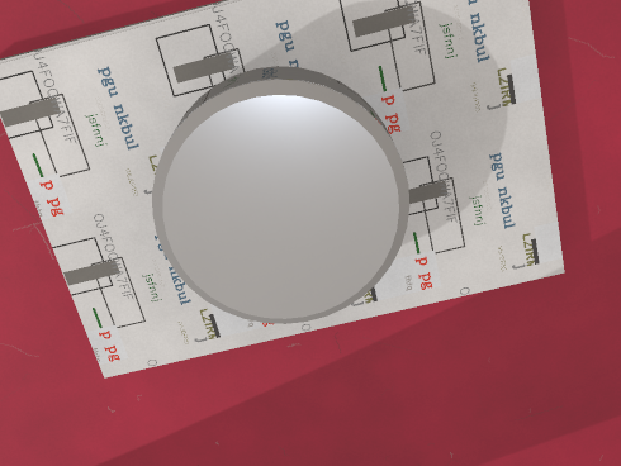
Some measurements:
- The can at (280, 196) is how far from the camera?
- Close to 25.1 cm.
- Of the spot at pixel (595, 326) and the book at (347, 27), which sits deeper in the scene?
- The spot at pixel (595, 326) is further.
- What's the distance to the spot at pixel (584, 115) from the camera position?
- The camera is 29.2 cm from the spot at pixel (584, 115).
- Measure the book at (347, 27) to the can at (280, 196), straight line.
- Somewhere around 6.5 cm.
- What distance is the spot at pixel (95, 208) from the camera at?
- Somewhere near 28.8 cm.
